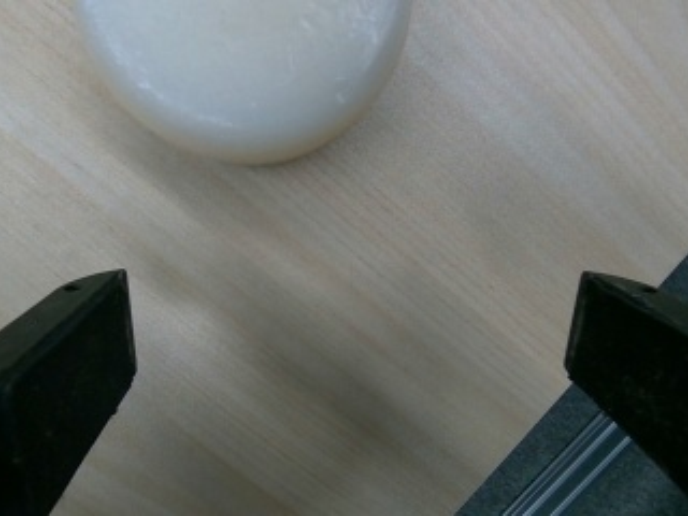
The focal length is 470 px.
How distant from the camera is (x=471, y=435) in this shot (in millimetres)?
139

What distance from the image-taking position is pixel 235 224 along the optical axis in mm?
122

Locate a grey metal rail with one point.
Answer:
(564, 474)

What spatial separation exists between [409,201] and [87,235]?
86mm

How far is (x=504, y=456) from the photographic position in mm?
142

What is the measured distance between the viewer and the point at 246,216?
12.2cm

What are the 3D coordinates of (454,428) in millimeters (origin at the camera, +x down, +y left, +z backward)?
(50, -32, -138)

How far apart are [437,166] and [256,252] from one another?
0.175 feet

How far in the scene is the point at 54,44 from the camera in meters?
0.111

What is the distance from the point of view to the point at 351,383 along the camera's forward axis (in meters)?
0.132

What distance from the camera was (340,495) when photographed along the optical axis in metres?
0.137

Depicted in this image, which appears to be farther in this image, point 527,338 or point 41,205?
point 527,338

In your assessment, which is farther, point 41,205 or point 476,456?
point 476,456

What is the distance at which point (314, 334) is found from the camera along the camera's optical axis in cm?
12.9

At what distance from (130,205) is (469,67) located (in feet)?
0.315

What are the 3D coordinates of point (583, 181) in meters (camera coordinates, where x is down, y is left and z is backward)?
(-0.021, -0.065, -0.133)

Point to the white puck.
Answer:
(246, 65)

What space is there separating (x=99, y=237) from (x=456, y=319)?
9.9cm
